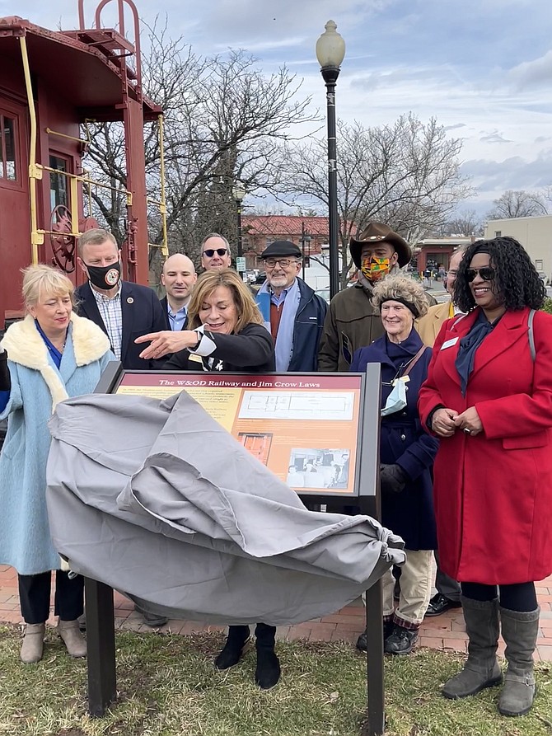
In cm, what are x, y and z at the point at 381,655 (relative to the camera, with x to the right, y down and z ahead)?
(42, 115, 263)

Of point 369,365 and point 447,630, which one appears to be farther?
point 447,630

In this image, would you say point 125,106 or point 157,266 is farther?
point 157,266

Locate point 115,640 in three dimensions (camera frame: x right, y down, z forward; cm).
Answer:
(-87, 148, 357)

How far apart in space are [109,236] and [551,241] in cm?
6530

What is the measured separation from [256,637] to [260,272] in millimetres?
43989

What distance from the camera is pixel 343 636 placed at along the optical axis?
359 cm

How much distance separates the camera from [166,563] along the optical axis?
2.33 m

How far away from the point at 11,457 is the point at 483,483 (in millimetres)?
2225

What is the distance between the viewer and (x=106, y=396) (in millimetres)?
2707

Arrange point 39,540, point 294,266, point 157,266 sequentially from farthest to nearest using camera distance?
point 157,266
point 294,266
point 39,540

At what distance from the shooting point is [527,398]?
2.62 meters

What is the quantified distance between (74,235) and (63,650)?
391 cm

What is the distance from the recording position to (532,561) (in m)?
2.73

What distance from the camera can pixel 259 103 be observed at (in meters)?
17.0

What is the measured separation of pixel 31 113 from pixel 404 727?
481cm

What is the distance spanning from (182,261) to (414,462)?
2261mm

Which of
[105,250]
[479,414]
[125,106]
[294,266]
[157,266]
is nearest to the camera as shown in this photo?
[479,414]

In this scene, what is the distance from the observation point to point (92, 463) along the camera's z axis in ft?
8.00

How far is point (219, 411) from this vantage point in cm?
279

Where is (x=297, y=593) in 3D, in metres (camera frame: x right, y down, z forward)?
(0.07, 0.78, 2.29)

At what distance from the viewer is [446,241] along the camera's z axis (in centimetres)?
7662
